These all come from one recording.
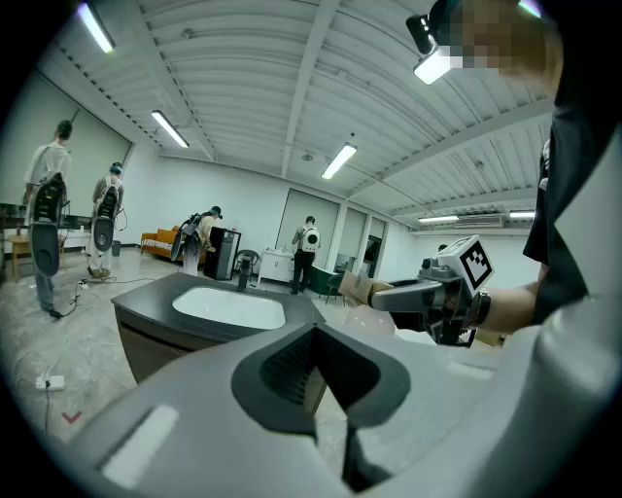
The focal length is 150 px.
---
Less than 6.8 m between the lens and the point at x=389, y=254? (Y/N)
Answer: Y
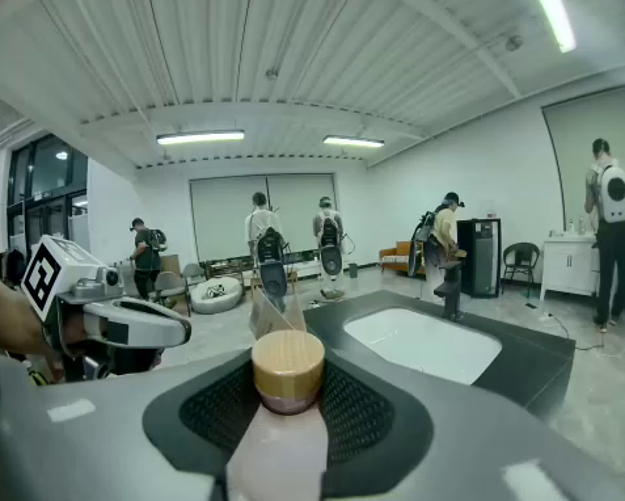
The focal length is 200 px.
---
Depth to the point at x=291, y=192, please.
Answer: 4.56 m
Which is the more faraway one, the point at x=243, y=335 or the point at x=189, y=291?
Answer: The point at x=189, y=291
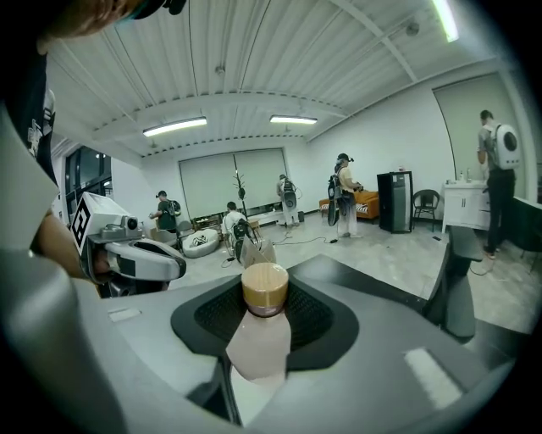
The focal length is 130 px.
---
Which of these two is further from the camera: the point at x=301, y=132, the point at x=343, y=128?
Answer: The point at x=301, y=132
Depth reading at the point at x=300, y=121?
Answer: 2.45 m
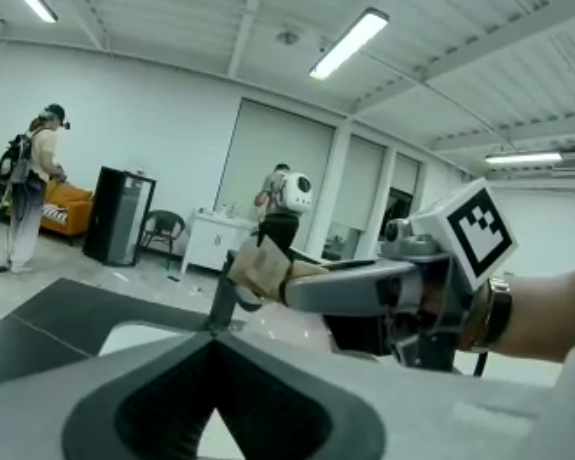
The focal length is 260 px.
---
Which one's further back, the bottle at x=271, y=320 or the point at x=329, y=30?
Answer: The point at x=329, y=30
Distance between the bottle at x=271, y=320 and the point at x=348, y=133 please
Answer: 4.18 m
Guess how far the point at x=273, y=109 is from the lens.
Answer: 3.62 m
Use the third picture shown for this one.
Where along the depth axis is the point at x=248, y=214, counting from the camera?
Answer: 4.09 m
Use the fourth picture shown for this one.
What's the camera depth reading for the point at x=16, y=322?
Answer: 0.28 m
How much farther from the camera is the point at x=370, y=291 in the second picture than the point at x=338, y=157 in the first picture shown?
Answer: 1.16 m
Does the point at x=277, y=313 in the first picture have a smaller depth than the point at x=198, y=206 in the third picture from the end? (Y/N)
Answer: Y
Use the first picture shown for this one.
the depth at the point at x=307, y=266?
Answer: 3.00 m
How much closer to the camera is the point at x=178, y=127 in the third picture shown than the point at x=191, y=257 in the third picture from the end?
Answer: 2.08 m
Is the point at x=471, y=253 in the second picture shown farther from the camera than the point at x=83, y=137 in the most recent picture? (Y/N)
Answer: N
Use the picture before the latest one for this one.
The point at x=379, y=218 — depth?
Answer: 2.05 m
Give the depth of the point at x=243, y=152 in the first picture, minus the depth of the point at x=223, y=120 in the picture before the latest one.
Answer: 0.38 m
